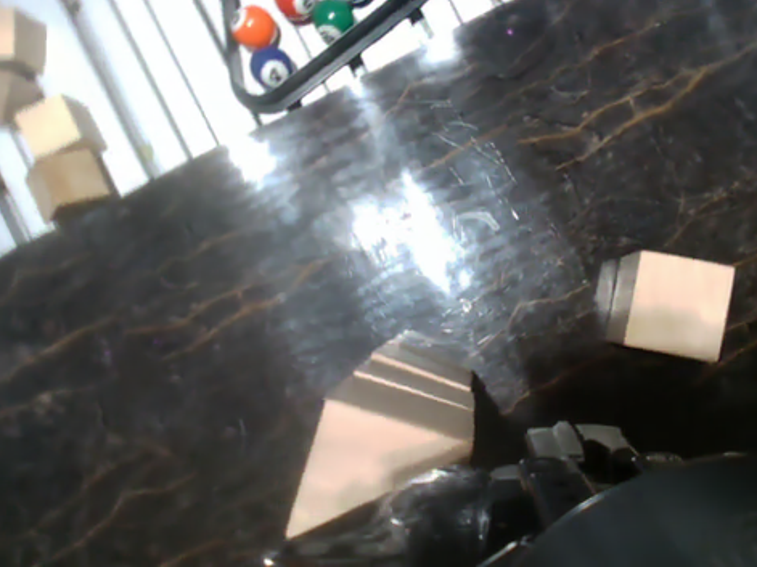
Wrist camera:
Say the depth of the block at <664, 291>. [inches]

About 14.9 inches.

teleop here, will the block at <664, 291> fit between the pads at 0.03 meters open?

no

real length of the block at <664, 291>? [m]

Looks like 0.076 meters.

